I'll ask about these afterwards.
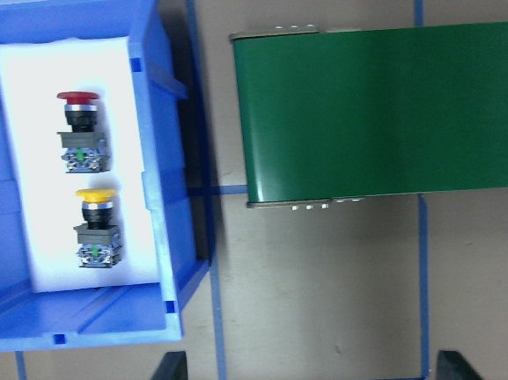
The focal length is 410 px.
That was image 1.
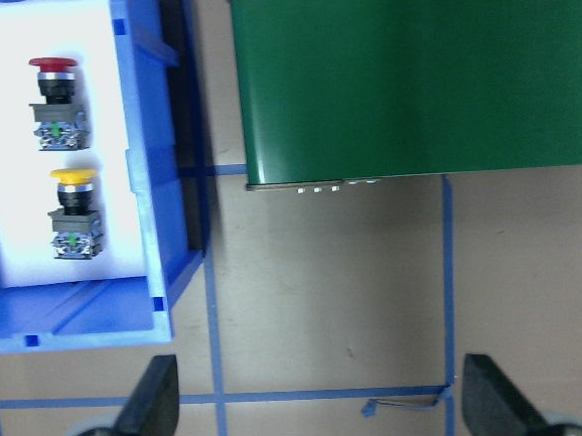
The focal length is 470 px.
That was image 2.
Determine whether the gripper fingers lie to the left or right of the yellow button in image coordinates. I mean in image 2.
right
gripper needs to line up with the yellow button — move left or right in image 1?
left
